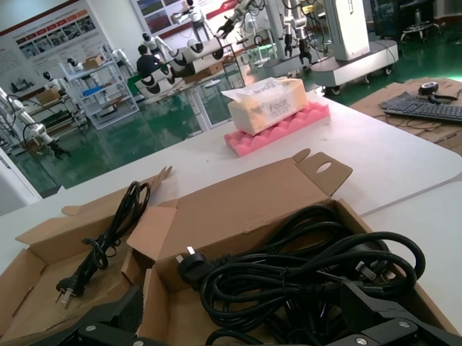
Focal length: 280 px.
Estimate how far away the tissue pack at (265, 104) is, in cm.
63.3
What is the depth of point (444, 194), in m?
0.325
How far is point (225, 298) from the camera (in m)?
0.259
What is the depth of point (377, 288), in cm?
21.3
